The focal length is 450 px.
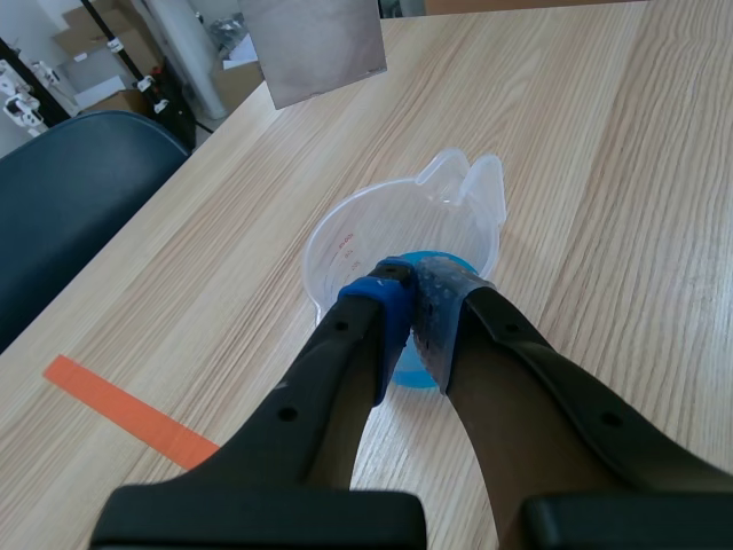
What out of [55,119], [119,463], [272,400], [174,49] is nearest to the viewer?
[272,400]

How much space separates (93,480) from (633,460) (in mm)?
316

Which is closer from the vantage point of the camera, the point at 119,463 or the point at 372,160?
the point at 119,463

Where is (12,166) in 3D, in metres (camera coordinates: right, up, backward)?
(-0.358, 0.116, -0.446)

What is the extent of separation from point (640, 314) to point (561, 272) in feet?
0.164

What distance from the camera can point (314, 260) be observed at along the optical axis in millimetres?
222

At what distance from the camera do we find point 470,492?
0.710 feet

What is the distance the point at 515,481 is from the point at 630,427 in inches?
1.08

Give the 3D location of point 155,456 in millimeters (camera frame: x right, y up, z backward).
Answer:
(-132, -107, -274)

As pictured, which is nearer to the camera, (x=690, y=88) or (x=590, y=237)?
(x=590, y=237)

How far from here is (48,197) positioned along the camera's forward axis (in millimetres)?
461

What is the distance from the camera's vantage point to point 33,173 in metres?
0.454

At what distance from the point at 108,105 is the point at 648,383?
2119mm

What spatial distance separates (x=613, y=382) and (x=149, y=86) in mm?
1934

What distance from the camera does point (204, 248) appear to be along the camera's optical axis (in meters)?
0.387

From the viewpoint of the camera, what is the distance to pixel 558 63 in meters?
0.414

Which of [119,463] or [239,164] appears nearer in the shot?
[119,463]

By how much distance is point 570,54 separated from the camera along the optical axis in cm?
41.9

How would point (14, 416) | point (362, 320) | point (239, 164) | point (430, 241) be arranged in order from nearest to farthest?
point (362, 320), point (430, 241), point (14, 416), point (239, 164)

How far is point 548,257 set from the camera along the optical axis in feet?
0.943

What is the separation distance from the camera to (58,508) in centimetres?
27.0

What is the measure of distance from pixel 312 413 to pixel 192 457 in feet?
0.780

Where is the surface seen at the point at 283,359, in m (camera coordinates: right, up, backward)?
(-0.057, -0.050, -0.294)
